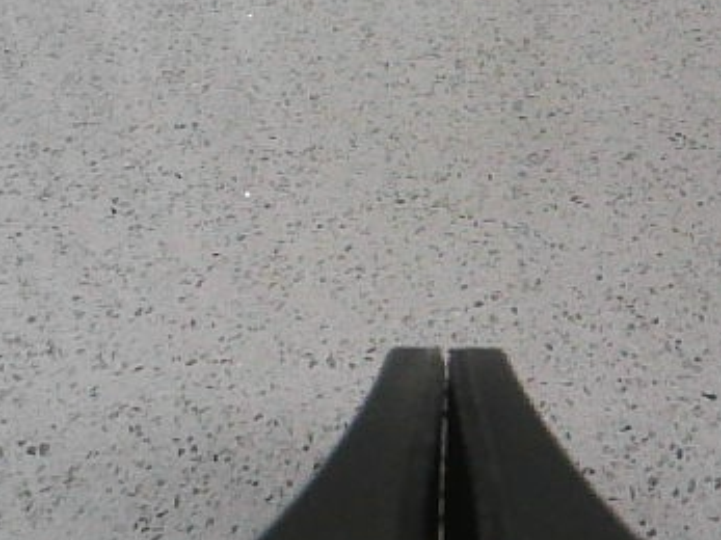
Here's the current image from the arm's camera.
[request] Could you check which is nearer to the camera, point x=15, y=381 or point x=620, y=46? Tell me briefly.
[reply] That's point x=15, y=381.
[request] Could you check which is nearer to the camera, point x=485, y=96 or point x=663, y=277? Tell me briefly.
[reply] That's point x=663, y=277.
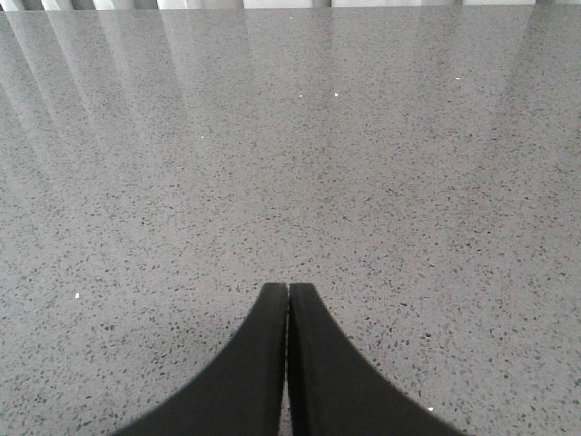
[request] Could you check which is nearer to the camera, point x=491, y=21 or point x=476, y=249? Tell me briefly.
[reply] That's point x=476, y=249.
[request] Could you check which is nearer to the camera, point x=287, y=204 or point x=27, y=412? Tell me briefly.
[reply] That's point x=27, y=412.
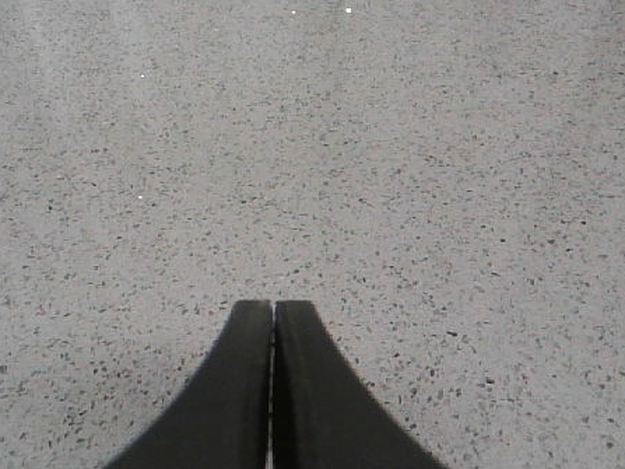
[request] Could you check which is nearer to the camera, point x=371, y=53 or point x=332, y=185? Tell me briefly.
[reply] That's point x=332, y=185.
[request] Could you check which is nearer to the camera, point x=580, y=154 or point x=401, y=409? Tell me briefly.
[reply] That's point x=401, y=409.
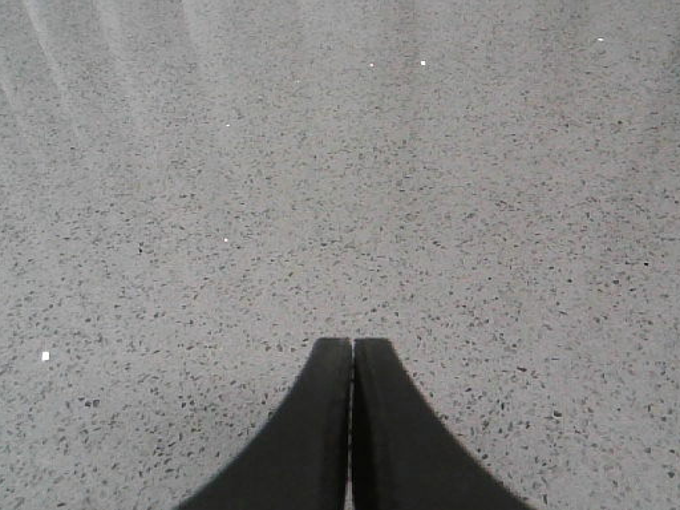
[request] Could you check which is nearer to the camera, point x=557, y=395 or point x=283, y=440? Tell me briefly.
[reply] That's point x=283, y=440.
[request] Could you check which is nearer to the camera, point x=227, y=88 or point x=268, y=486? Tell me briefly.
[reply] That's point x=268, y=486.
